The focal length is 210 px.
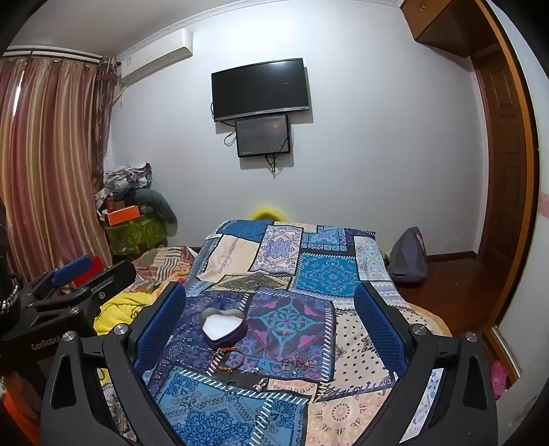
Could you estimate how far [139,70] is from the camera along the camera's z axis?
54.25 inches

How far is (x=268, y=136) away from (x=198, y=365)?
1439 millimetres

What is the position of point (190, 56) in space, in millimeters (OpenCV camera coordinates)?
(-699, -1545, 1366)

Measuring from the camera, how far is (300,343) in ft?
1.221

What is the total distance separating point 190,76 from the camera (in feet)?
4.700

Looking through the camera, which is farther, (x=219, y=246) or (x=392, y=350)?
(x=219, y=246)

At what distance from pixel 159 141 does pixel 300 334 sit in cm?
195.2

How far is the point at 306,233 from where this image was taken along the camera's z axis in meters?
0.938

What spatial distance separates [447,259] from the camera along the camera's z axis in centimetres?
147.2

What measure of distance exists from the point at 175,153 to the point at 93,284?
1.860 m

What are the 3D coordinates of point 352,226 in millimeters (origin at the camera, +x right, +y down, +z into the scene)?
(672, 0, 1595)

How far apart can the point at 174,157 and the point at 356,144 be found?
4.969ft

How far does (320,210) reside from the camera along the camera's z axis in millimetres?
1607

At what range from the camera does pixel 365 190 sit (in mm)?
1483

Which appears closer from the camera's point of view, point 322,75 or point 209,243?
point 209,243

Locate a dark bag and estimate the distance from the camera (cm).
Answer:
(410, 256), 130.4 cm

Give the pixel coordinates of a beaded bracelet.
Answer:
(297, 364)

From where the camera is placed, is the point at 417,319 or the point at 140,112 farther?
the point at 140,112

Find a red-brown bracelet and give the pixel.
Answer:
(225, 360)

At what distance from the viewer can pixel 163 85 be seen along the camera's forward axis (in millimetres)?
1494
